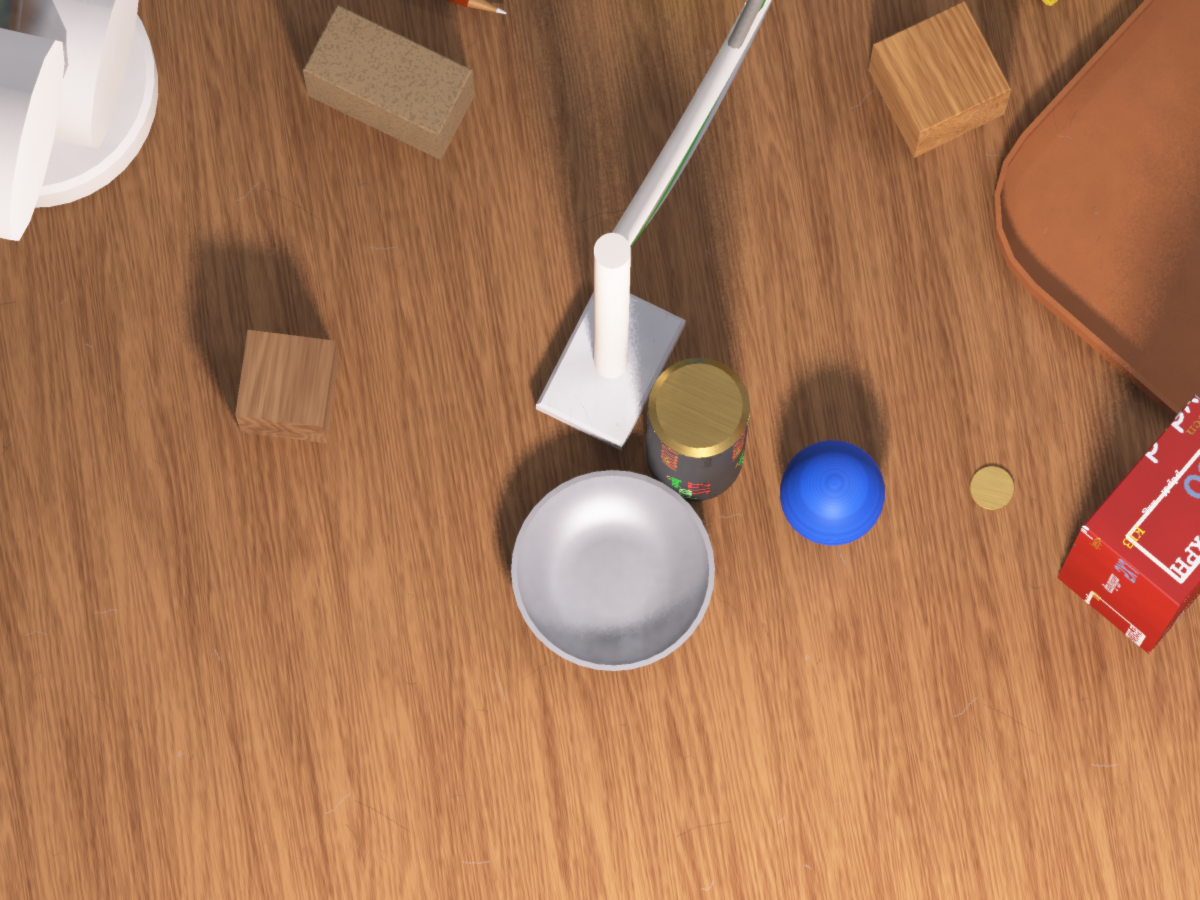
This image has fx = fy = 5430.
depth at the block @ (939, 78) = 2.94 metres
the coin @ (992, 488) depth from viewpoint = 2.95 metres
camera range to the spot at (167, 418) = 2.96 metres
